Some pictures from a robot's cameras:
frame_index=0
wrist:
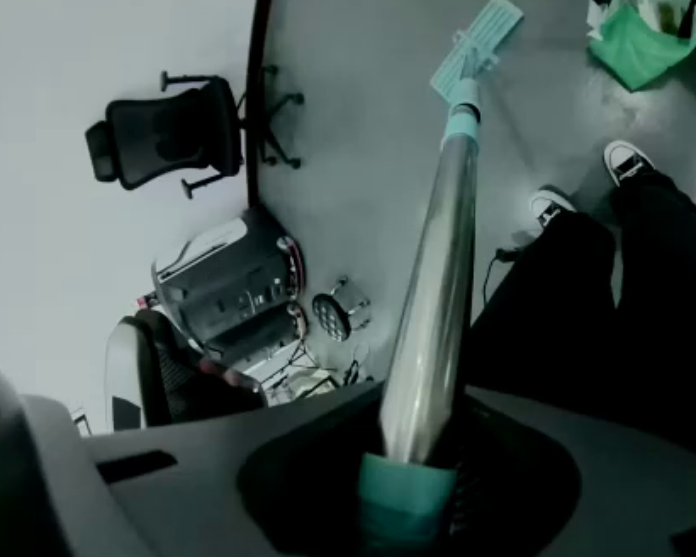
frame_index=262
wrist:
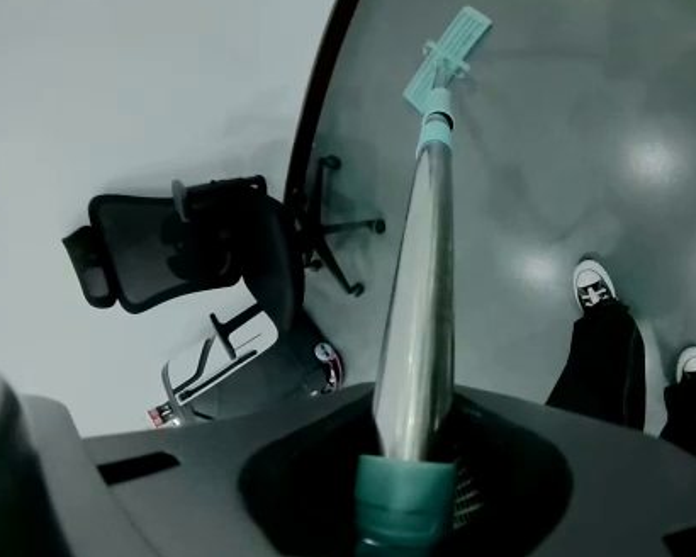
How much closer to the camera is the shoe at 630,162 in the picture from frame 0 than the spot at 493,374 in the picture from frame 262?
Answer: 0.53 m
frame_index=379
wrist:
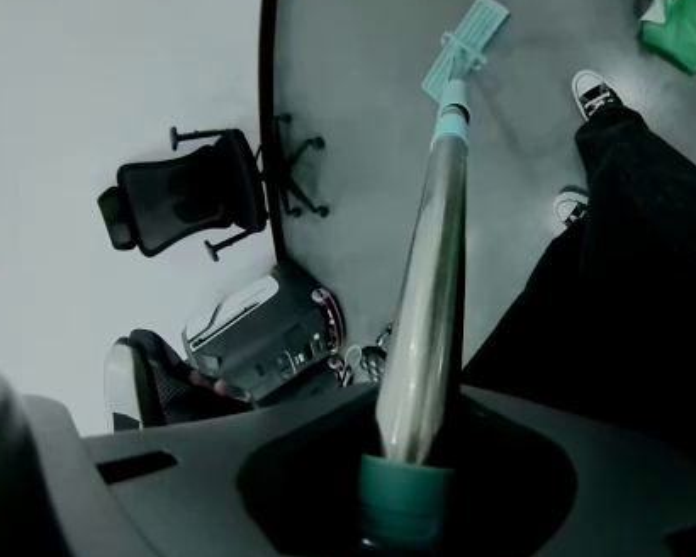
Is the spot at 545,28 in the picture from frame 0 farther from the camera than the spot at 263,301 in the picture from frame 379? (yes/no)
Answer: No
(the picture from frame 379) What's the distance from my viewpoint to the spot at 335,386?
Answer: About 2.57 m
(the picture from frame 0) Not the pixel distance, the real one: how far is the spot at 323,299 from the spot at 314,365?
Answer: About 1.53 m
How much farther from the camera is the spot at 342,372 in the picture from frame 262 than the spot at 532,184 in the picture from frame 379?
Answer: 1.25 m
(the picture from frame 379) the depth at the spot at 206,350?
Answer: About 1.69 m
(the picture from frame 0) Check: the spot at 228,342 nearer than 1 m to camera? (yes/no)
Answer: No
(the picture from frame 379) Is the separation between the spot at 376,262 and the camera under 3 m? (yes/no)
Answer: Yes
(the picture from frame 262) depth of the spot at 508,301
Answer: About 0.73 m
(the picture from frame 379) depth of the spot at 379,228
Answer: About 1.21 m
